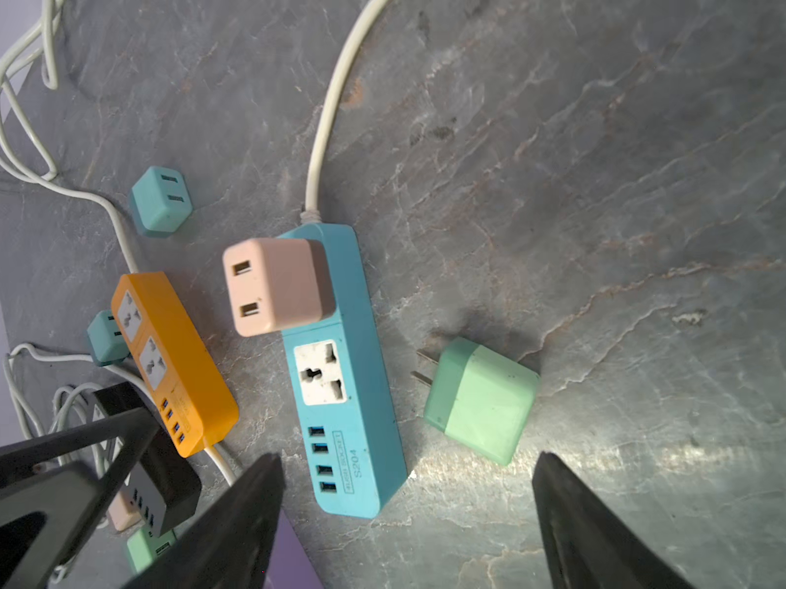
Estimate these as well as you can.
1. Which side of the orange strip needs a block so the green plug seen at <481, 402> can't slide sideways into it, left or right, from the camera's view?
right
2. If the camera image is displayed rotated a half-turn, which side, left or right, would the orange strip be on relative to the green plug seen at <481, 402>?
right
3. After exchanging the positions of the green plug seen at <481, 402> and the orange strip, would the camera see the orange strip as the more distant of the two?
no
